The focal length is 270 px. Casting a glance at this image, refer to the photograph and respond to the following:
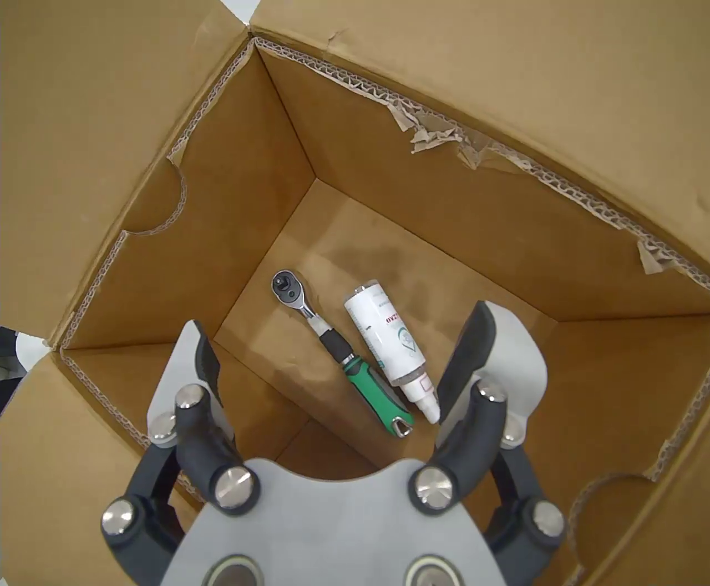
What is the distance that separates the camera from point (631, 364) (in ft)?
0.51

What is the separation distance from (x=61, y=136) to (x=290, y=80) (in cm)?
13.0

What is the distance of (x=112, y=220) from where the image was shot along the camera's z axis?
0.498ft

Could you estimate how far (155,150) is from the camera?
0.15 m

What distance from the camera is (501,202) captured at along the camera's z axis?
157 millimetres

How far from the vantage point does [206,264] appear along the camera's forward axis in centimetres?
22.8

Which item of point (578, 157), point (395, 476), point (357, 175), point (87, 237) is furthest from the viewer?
point (357, 175)

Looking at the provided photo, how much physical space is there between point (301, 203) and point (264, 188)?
0.07 m

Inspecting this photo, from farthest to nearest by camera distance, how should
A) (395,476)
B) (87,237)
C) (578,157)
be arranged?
(87,237) → (578,157) → (395,476)

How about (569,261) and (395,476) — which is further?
(569,261)

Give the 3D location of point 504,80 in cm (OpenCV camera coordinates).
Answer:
(7.6, -10.0, 12.0)

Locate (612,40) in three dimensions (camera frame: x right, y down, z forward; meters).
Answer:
(0.124, -0.117, 0.105)

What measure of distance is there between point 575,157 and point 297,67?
0.16 meters

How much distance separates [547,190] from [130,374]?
0.902 feet

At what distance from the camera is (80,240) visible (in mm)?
147

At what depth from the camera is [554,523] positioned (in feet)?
0.20

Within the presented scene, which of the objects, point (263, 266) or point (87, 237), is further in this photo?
point (263, 266)

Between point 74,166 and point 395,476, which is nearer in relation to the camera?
point 395,476

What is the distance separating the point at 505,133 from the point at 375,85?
2.86 inches

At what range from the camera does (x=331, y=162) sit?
0.786ft

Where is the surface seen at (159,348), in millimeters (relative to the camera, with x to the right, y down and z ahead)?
(-159, 50, 227)

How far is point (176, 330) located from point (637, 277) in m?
0.34

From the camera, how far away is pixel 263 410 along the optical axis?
0.24 meters
